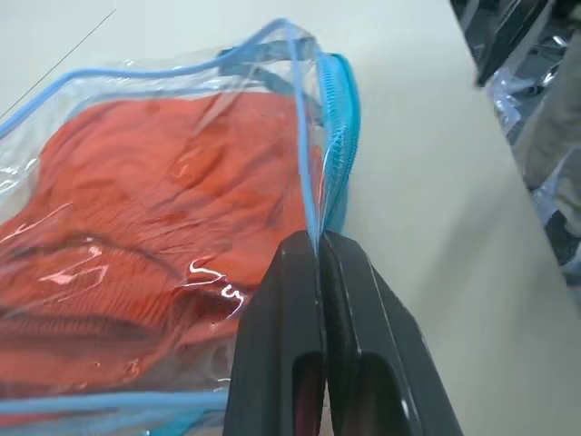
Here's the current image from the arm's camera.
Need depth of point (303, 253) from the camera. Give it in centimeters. Roughly 7.8 centimeters
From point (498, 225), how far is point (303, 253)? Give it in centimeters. Roughly 18.9 centimeters
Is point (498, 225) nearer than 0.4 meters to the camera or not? Yes
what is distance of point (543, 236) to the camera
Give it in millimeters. Roughly 216 millimeters
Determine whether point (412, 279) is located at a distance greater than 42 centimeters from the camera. No
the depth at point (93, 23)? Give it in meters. Roughly 0.404 meters
